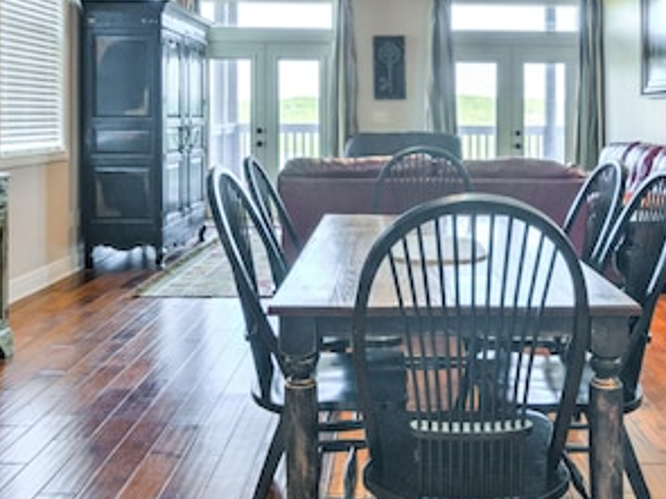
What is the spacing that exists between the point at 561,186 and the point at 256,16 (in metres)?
5.07

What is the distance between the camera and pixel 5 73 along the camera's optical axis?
17.1 feet

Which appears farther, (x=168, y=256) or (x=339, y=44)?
(x=339, y=44)

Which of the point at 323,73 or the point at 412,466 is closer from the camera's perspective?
the point at 412,466

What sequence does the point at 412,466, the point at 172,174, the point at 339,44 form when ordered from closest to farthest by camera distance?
the point at 412,466, the point at 172,174, the point at 339,44

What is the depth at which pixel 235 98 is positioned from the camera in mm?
9012

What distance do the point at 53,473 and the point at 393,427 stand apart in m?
1.44

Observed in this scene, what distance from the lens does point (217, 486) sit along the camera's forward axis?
8.76ft

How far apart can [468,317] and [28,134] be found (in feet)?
15.2

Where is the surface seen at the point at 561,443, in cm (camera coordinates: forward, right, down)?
(170, 47, 40)

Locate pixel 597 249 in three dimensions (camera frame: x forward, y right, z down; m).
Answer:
(2.74, 0.90, 0.00)

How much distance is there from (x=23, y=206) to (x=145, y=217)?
3.50 ft

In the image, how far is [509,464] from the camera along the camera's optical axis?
167cm

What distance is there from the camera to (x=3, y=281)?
408 centimetres

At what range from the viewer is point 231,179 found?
2.45 metres

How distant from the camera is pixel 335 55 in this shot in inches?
344

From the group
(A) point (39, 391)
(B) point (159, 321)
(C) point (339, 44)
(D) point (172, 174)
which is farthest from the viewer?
(C) point (339, 44)

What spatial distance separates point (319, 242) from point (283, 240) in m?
2.73

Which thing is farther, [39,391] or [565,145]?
[565,145]

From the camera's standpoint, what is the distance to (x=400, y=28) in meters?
8.71

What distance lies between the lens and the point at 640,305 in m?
1.84

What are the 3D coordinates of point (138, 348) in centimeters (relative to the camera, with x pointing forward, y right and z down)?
(422, -94, 48)

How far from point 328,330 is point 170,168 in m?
4.81
